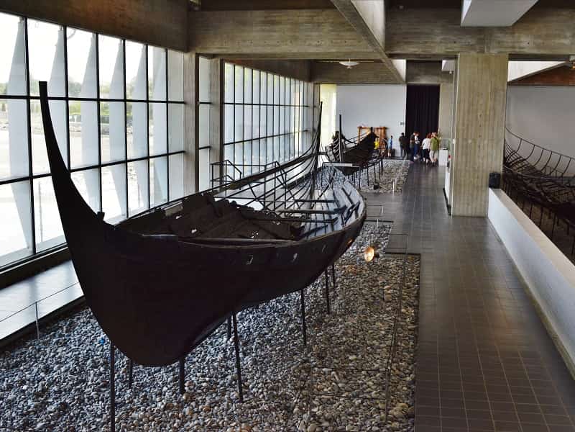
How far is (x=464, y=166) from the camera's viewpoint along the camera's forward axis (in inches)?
575

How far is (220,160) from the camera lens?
1685 cm

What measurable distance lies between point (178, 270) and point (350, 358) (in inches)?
83.1

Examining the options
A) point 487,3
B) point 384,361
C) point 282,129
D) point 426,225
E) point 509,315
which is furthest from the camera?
point 282,129

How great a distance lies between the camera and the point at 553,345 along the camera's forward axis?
6.55m

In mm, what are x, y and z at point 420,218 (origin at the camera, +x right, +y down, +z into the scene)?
(2724, 51, 14283)

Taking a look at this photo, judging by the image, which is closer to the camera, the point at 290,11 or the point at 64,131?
the point at 64,131

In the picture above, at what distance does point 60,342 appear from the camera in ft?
22.3

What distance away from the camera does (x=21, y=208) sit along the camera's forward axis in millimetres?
9565

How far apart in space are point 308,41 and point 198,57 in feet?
8.39

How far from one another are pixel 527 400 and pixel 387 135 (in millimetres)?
29663

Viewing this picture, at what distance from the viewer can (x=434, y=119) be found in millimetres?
36396

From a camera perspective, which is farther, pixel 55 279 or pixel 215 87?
pixel 215 87

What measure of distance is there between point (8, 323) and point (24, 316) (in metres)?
0.28

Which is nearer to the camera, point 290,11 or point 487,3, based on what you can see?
point 487,3

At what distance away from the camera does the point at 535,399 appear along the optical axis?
5.30m

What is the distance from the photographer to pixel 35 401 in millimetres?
5421

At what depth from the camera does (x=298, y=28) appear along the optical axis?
14513mm

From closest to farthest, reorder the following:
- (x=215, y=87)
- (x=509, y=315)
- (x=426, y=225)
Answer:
(x=509, y=315), (x=426, y=225), (x=215, y=87)

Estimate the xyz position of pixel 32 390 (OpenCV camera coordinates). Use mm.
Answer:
(-2066, 1414, 5623)

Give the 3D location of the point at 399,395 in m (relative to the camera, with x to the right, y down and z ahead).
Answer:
(0.88, 1.41, 5.47)

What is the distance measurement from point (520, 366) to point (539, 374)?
0.19 meters

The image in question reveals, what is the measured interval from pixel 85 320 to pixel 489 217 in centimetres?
924
